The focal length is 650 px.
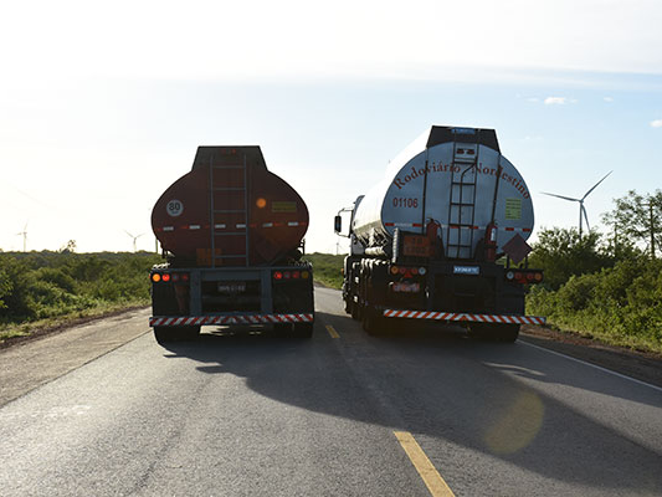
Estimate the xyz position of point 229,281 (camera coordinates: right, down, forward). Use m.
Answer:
(-1.95, 0.63, 12.56)

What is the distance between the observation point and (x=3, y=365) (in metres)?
10.1

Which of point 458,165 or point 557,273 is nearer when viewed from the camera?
point 458,165

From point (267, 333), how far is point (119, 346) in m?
3.33

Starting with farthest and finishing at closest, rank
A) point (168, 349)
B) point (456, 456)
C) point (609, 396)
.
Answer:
point (168, 349), point (609, 396), point (456, 456)

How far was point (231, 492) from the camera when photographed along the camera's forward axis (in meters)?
4.36

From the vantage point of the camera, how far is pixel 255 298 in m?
12.6

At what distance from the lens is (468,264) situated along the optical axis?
1235cm

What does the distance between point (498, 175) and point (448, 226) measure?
1.39 metres

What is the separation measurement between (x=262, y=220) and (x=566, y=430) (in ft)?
26.4

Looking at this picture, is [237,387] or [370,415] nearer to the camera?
[370,415]

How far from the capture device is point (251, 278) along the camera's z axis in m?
12.5

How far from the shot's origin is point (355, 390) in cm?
770

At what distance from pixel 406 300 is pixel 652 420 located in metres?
6.36

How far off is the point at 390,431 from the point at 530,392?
2808 millimetres

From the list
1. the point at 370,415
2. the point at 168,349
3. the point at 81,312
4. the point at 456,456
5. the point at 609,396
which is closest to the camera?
the point at 456,456

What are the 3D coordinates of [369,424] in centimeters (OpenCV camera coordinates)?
(36, 165, 614)

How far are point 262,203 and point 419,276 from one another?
3.39 metres

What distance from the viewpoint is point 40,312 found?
68.1 feet

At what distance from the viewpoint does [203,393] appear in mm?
7639

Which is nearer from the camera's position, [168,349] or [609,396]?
[609,396]

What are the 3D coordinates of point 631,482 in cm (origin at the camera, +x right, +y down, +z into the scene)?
(216, 168, 468)

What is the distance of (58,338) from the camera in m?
13.8
